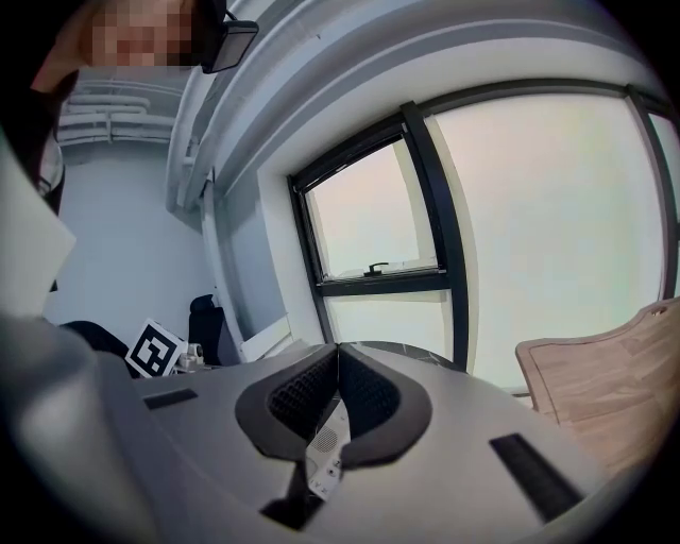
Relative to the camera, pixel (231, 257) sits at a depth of 1.415 m.
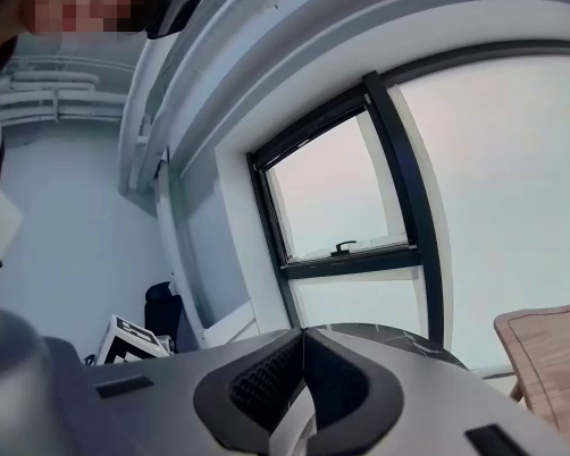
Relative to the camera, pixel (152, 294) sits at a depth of 1.275 m.
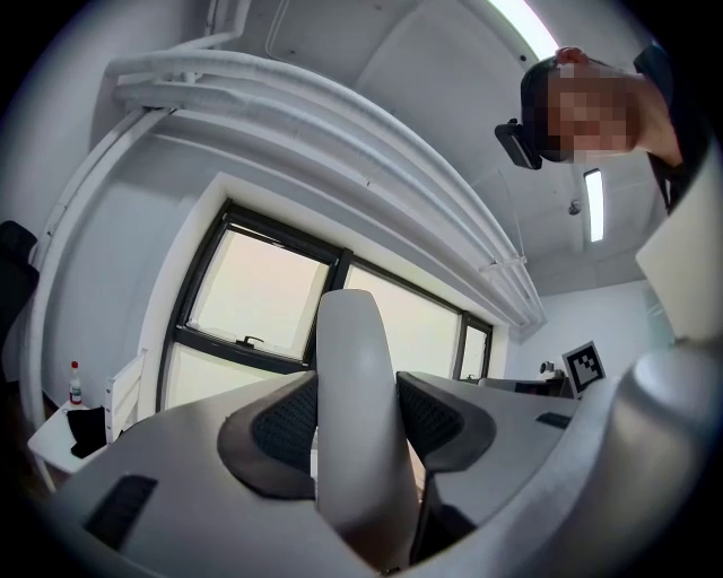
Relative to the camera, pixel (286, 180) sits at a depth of 0.858 m.
